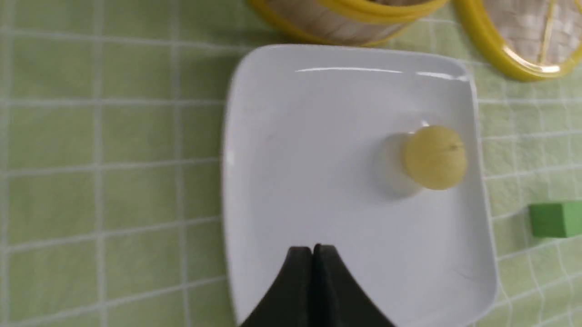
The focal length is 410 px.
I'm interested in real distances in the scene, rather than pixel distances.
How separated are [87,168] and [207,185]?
0.074 m

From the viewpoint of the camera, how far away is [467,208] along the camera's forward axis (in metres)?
0.381

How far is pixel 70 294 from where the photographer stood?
0.792 ft

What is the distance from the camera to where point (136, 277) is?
25.8 cm

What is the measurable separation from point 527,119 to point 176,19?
39.2 centimetres

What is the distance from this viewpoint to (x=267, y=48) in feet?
0.944

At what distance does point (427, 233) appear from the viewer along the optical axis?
0.360m

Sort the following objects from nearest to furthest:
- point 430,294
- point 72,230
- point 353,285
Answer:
point 353,285 → point 72,230 → point 430,294

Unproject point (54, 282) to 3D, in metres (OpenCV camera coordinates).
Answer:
(-0.138, 0.066, 0.239)

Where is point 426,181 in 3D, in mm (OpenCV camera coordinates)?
(109, 11, 338)

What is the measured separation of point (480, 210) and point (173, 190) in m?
0.277

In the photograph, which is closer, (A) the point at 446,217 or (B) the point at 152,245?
(B) the point at 152,245

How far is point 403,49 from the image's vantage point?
0.399 meters

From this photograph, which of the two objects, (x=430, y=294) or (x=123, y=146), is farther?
(x=430, y=294)

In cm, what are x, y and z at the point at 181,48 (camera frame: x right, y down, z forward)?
(-7.8, -8.4, 28.8)

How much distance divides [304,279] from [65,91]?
226 mm

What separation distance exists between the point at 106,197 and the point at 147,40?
0.357 feet

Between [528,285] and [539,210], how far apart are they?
0.258 ft

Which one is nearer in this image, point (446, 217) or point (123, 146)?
point (123, 146)

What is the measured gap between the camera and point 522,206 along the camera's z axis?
0.436 metres

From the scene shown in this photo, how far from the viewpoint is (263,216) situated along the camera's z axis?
0.295 meters

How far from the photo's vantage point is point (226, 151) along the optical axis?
26.9cm

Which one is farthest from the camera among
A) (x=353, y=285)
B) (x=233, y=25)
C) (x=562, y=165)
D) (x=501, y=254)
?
(x=562, y=165)
